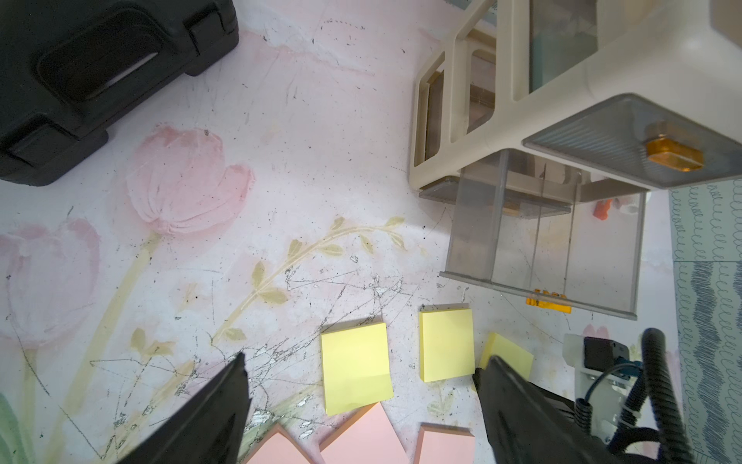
Moving straight along its axis, the tool tip reaches the level of the black case at x=70, y=44 after 176 mm.
Pointing the fingers straight at the black case at x=70, y=44 calls for a shift of 228 mm left and 115 mm up.
To bring the tool in line with the yellow sticky note at x=354, y=348, nudge it left.
Along the tool axis, the yellow sticky note at x=354, y=348 sits beyond the tool tip by 140 mm.
